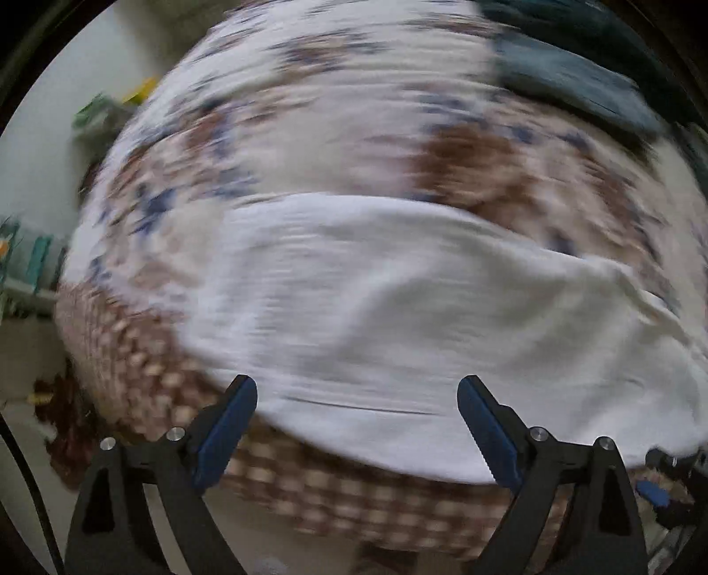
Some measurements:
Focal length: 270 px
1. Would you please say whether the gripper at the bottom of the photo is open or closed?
It is open.
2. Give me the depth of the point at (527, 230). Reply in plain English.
About 21.9 centimeters from the camera.
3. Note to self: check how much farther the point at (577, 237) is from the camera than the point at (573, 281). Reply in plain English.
Roughly 4.1 centimeters farther from the camera.
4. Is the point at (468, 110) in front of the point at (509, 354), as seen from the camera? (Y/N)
N
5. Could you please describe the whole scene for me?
A gripper with blue-padded fingers is held over what looks like a bed with a floral and checkered cover in brown, cream and blue. A piece of white fabric is spread out on top, and a folded bluish-grey cloth lies further back. The floor beside the bed is pale, with some blurry items along the left side.
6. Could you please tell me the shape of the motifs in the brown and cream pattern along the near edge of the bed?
Small checkered squares
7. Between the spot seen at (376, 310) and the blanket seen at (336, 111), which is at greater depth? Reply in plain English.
The more distant is the blanket.
